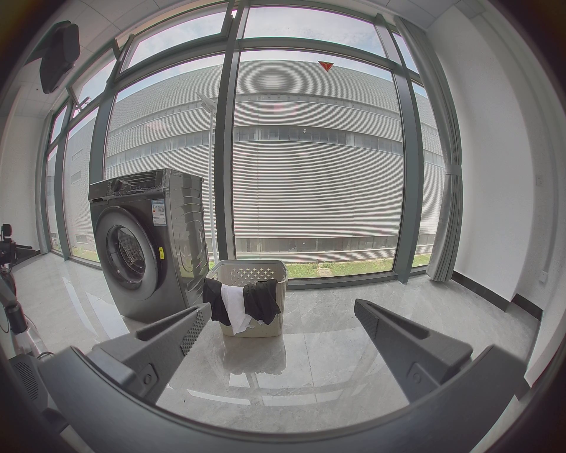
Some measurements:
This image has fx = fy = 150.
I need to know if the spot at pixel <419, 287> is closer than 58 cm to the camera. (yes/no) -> No.
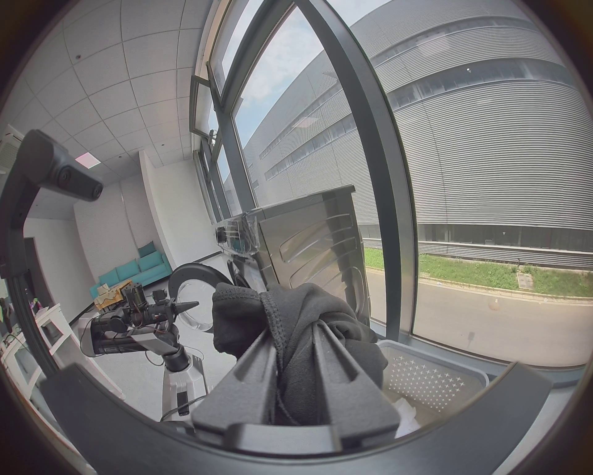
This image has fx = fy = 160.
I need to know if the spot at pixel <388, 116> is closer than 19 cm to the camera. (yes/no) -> No.
